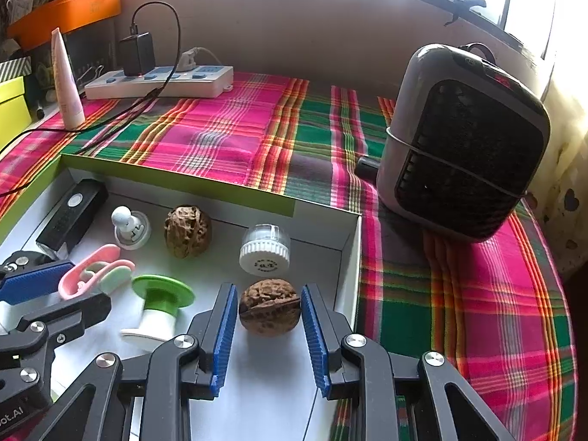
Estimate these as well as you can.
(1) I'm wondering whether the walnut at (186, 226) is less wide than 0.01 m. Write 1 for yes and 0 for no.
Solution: 0
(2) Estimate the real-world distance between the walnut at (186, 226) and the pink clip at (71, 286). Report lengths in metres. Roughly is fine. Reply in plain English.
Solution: The distance of the walnut at (186, 226) from the pink clip at (71, 286) is about 0.08 m.
